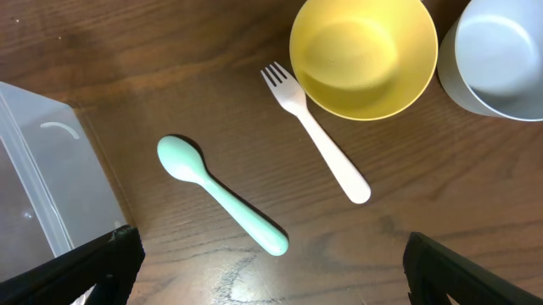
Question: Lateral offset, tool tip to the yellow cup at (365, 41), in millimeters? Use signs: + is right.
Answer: +91

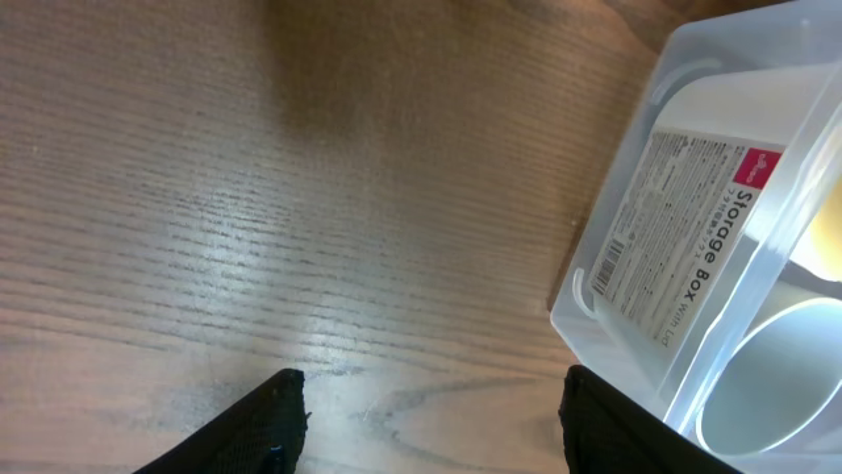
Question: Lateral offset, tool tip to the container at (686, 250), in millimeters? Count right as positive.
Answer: +97

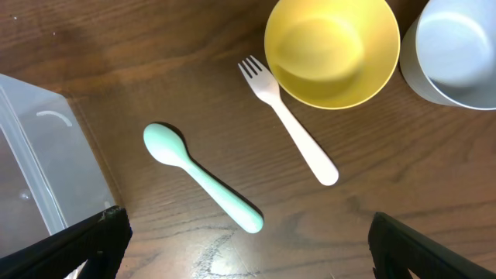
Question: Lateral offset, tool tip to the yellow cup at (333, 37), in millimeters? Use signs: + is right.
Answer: +91

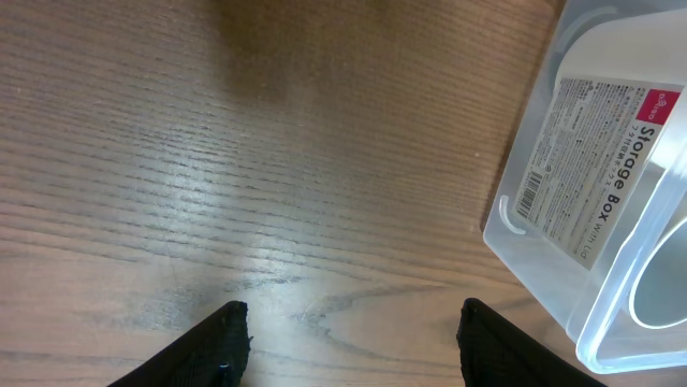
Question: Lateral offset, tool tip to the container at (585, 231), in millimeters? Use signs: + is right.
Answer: +97

